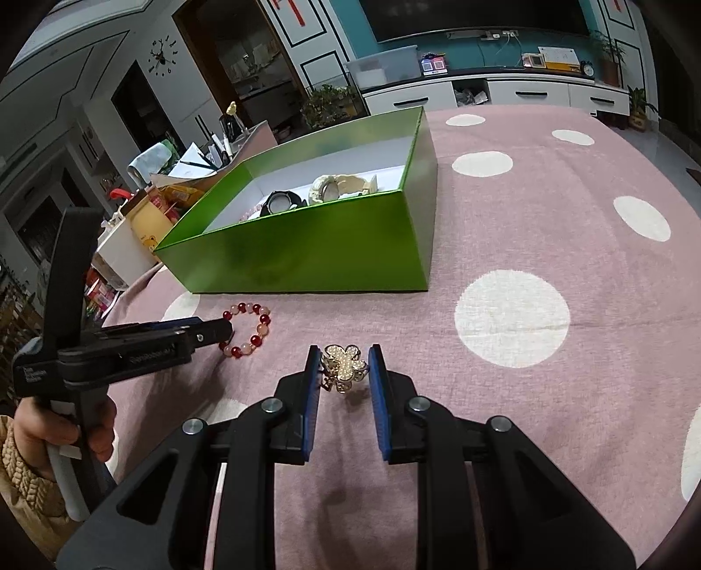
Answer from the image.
the point at (515, 336) distance from lens	126 millimeters
measured depth of the point at (218, 178)	472 millimeters
foreground pick, the point at (407, 65) vs the point at (194, 174)	the point at (194, 174)
the point at (325, 161) camera depth	332 millimeters
depth to the point at (427, 215)	182 millimeters
